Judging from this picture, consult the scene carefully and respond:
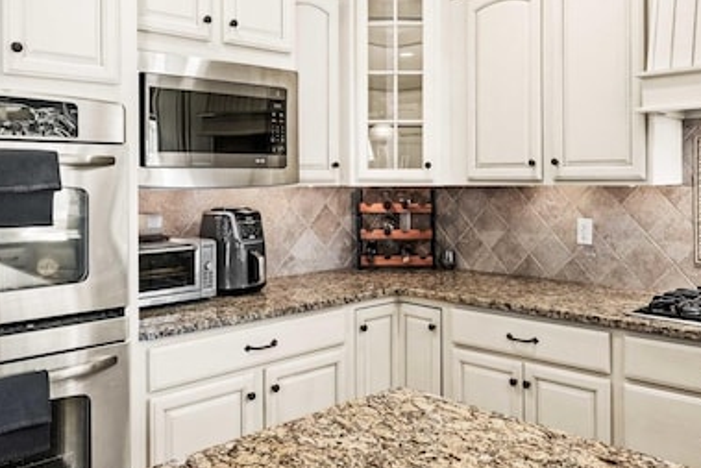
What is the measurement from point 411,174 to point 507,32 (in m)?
0.75

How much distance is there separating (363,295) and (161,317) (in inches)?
32.1

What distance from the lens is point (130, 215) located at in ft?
7.49

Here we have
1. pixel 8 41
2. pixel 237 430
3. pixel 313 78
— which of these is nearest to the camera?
pixel 8 41

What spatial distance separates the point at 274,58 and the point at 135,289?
3.67 ft

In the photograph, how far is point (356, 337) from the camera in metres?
2.99

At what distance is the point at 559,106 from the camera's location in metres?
2.83

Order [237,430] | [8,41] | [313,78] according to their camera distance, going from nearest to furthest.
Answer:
1. [8,41]
2. [237,430]
3. [313,78]

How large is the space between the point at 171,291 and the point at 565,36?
1.81 metres

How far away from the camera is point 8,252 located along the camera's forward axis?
2050 millimetres

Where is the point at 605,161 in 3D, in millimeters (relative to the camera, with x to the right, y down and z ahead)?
(985, -278, 2713)

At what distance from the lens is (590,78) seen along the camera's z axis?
108 inches

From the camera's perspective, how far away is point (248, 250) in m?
2.93

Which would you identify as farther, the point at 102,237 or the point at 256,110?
the point at 256,110

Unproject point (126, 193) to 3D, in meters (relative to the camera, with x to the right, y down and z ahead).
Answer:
(-0.68, -0.13, 2.27)

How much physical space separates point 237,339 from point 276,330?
166mm

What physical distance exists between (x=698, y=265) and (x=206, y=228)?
1.96m

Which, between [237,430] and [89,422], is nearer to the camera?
[89,422]

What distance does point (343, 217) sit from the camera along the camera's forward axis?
369 cm

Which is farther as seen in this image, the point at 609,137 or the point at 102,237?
the point at 609,137

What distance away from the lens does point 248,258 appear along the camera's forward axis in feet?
9.62

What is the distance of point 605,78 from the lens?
269cm

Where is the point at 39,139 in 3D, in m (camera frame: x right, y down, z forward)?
(-0.87, -0.27, 2.08)
